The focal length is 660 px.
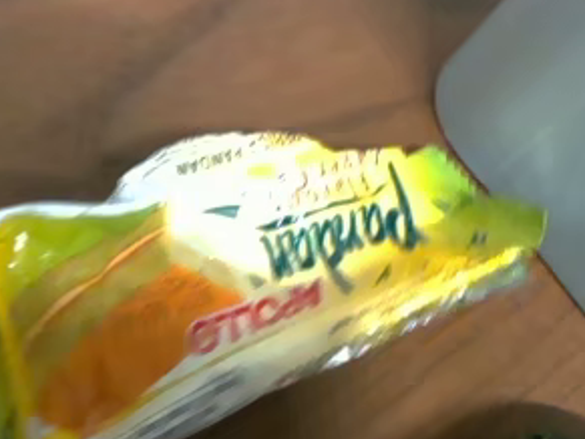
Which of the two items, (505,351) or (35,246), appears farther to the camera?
(505,351)

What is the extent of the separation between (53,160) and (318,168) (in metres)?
0.063

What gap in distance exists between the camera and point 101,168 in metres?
0.152

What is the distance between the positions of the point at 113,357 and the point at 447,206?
91 mm

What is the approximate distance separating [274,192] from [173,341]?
0.044 meters

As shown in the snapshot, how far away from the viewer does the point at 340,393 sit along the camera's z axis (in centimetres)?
14.5

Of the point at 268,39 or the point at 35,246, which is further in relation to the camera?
the point at 268,39

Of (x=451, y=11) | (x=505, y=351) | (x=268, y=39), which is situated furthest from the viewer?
(x=451, y=11)

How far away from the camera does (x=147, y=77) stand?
169 mm

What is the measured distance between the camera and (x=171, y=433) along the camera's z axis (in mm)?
121

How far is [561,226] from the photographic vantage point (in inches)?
6.95

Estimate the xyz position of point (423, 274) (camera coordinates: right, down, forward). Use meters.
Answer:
(0.029, 0.012, 0.148)

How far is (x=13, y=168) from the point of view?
0.145m

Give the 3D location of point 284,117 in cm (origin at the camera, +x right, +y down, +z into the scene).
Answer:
(-0.3, -2.7, 17.7)

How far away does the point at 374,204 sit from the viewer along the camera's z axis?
159 millimetres

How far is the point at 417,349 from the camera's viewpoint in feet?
0.511

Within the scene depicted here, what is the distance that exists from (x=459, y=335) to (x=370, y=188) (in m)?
0.041

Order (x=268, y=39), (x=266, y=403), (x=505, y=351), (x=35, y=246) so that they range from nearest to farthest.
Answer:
1. (x=35, y=246)
2. (x=266, y=403)
3. (x=505, y=351)
4. (x=268, y=39)

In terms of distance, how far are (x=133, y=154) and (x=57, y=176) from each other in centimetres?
1.9

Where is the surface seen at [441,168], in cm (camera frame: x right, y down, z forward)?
(3.9, -1.3, 17.7)

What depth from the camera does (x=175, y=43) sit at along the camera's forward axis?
17.7cm

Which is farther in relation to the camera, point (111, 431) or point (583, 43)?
point (583, 43)

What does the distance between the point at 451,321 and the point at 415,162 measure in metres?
0.042
